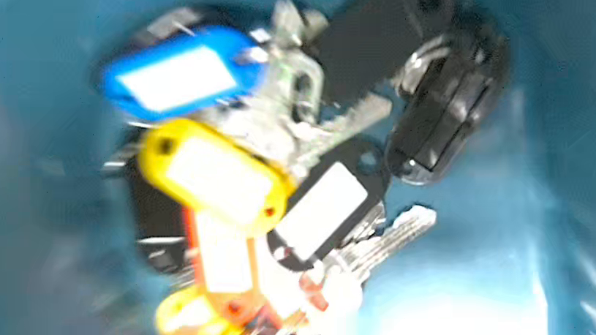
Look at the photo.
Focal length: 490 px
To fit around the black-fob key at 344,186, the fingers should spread 20 millimetres.
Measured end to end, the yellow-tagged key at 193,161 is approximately 47 millimetres.
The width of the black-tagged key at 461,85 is 21 millimetres.
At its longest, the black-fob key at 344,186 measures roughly 46 millimetres.
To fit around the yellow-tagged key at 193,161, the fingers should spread 23 millimetres.
